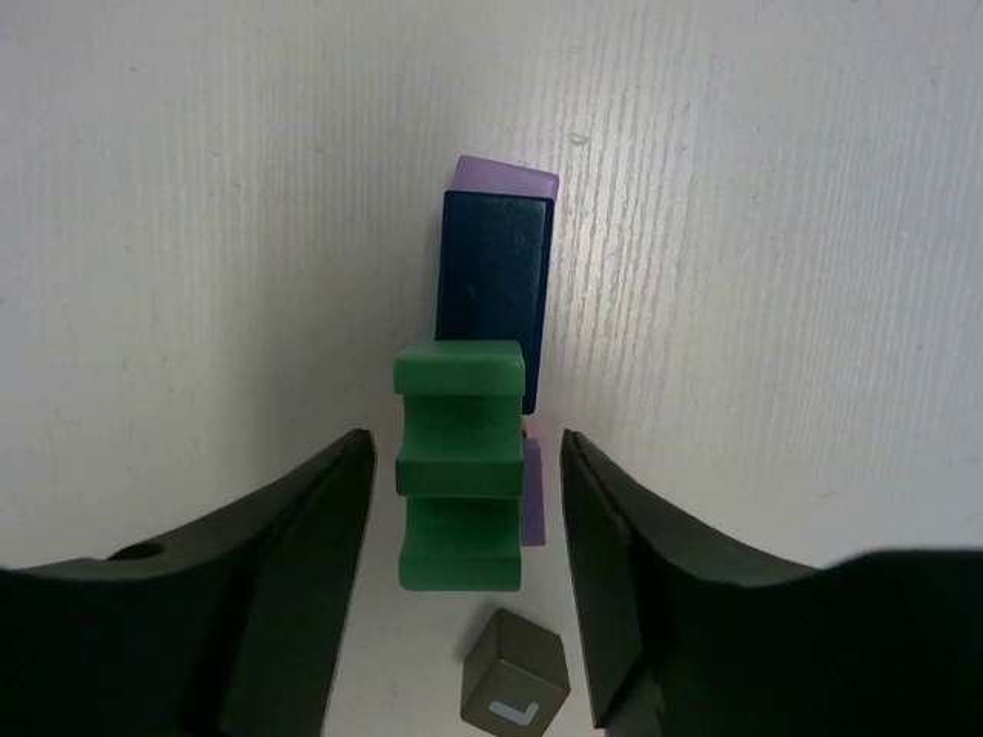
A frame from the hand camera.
(1) If this picture were rotated 90 degrees counterclockwise, which of the dark blue brick located at <493, 292> or the lilac block located at <504, 172> would be further left?
Solution: The lilac block.
(2) If the photo were rotated 90 degrees clockwise, which would be further right: the dark blue brick located at <493, 292> or the lilac block located at <504, 172>?
Solution: The lilac block.
